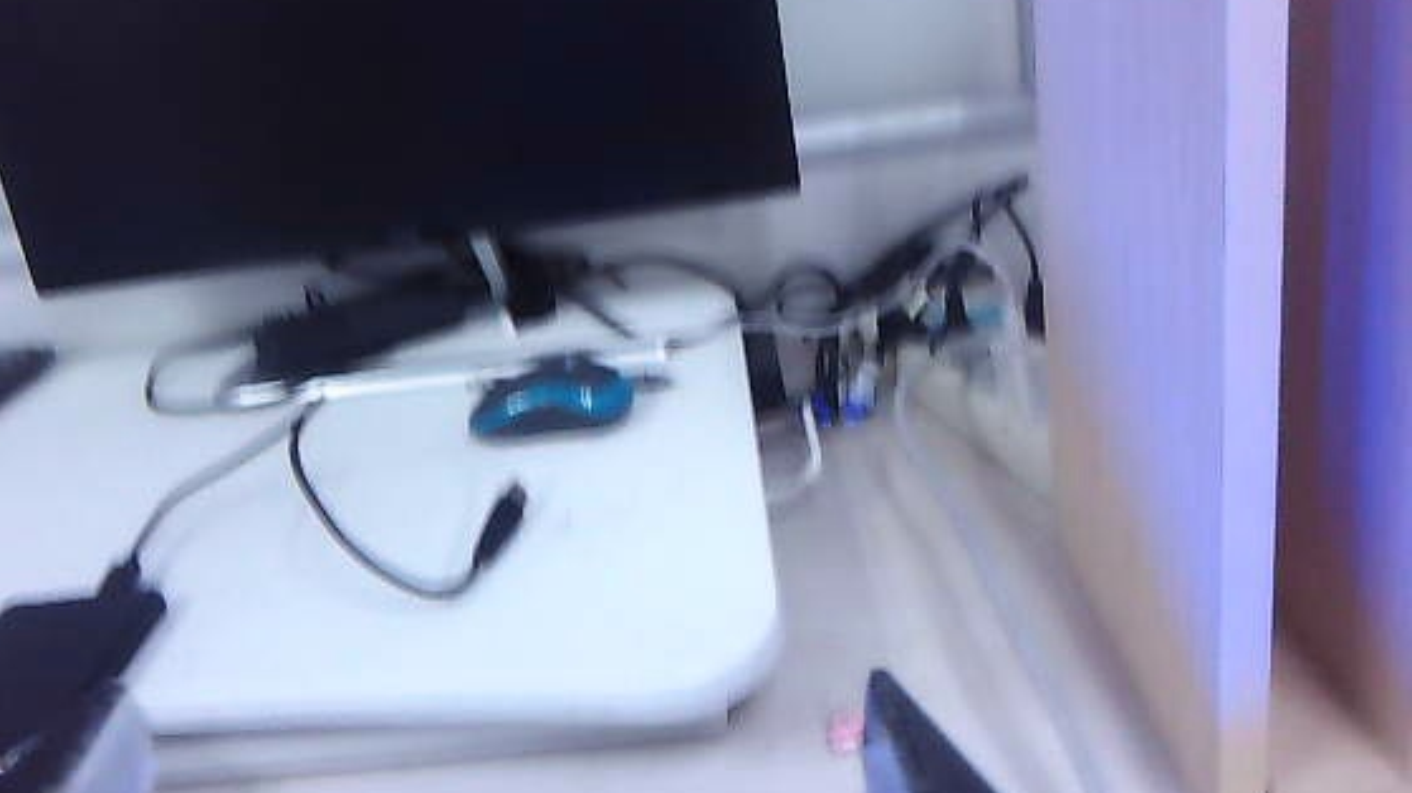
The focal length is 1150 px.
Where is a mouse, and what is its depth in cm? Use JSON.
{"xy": [567, 390], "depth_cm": 64.1}
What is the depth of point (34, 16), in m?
0.758
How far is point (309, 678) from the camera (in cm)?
47.9
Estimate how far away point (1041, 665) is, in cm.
50.0
